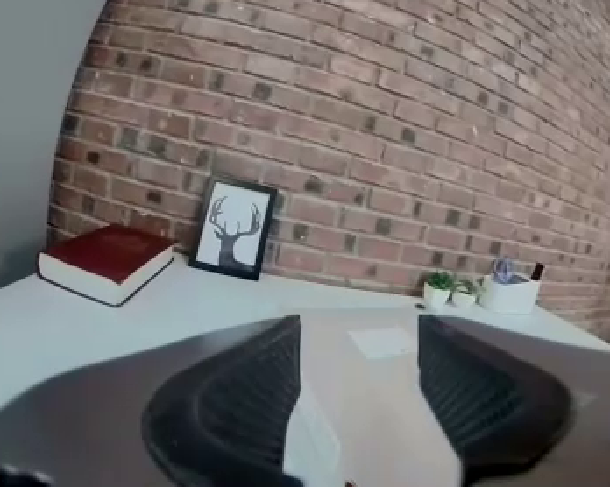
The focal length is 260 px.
Depth of the surface at 391,176 from the viewer (m)? Leave out the unit. Answer: 0.602
Depth of the surface at 312,176 from the viewer (m)? Leave out the unit. Answer: 0.599
Depth of the surface at 465,211 from the viewer (m)? Leave out the unit. Answer: 0.632
Depth of the surface at 398,116 from the viewer (m)? Leave out the unit. Answer: 0.563
Depth of the surface at 575,260 from the viewer (m)? Leave out the unit. Answer: 0.702
Depth of the surface at 383,195 from the viewer (m)? Leave out the unit. Answer: 0.614
